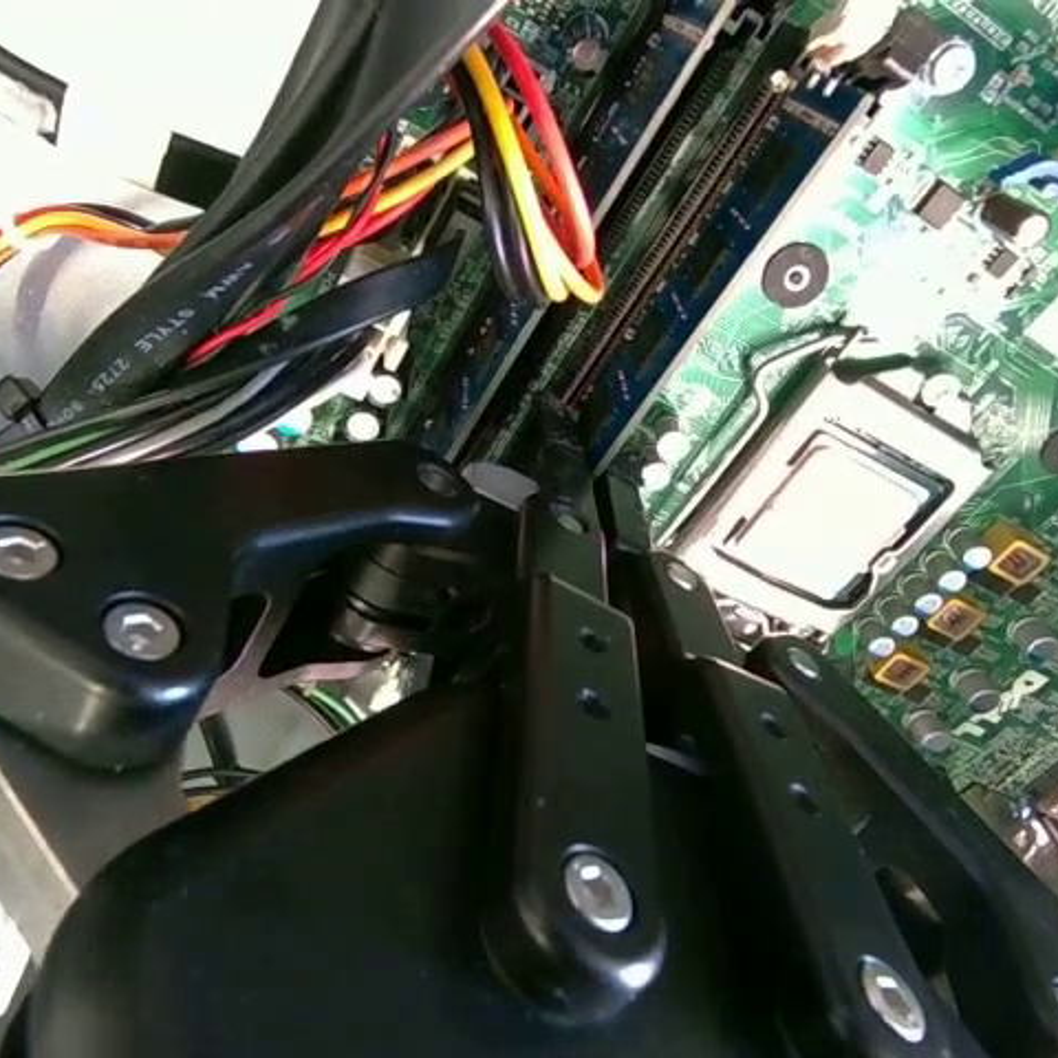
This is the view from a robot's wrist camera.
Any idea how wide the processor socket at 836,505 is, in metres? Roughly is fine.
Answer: I'd say 0.05 m.
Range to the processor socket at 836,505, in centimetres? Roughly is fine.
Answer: Maybe 18 cm.
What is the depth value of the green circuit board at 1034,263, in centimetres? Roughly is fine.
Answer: Somewhere near 16 cm.
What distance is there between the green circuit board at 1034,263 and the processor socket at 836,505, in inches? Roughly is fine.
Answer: 2 in or so.
